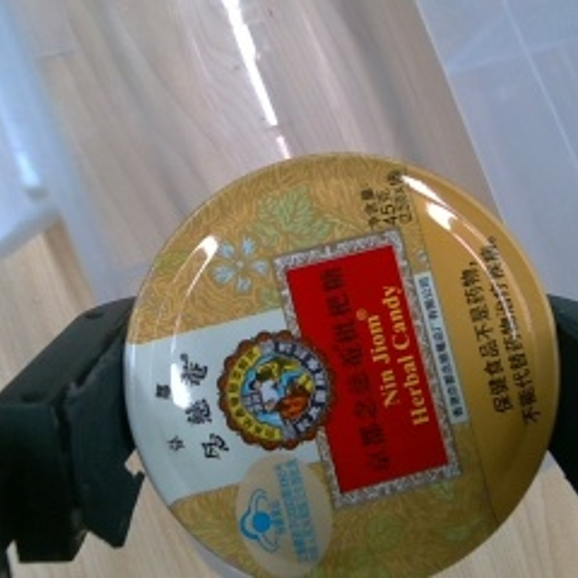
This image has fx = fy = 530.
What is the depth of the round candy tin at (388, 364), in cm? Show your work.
Actual size ≈ 6.4 cm
Edge pixels: (126, 364), (555, 364)
Size in pixels = 555 - 126 = 429 px
Depth = focal length × actual size / size in pixels = 530 × 6.4 / 429 = 7.9 cm
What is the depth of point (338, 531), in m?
0.077
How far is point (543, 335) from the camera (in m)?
0.079
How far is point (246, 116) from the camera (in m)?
0.255
